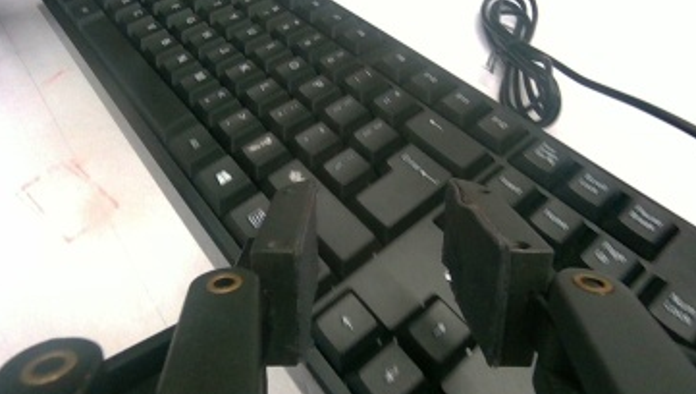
camera distance: pixel x=85, y=62 less than the arrow keys seen at x=392, y=371? Write 1 for yes and 0 for no.
Answer:
0
How much farther than pixel x=407, y=182 is pixel x=26, y=207 from the camera?
Answer:
2.3 cm.
Let me know the depth of pixel x=313, y=238.
Answer:
8.8 cm.
Can you measure the arrow keys seen at x=392, y=371 to pixel x=407, y=182?
Answer:
6.5 cm.
